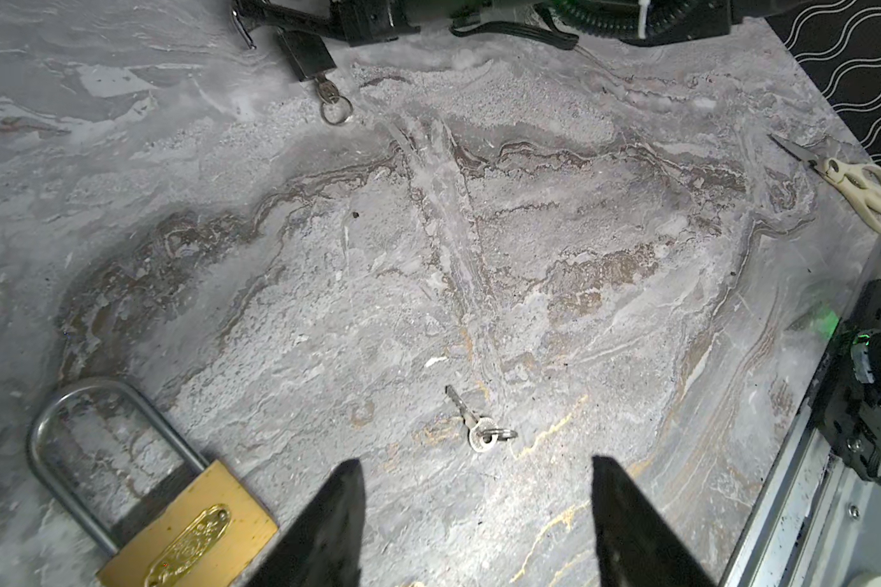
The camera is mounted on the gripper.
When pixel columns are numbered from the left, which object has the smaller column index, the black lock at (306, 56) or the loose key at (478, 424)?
The black lock
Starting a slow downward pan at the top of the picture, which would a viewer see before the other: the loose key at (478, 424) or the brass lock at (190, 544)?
The loose key
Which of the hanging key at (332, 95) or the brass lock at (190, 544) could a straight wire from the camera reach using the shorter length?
The brass lock
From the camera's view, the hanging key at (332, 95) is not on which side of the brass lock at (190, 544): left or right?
Left
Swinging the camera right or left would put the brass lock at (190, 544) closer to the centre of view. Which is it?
Left
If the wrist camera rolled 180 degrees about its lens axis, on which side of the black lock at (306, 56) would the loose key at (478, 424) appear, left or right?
Left
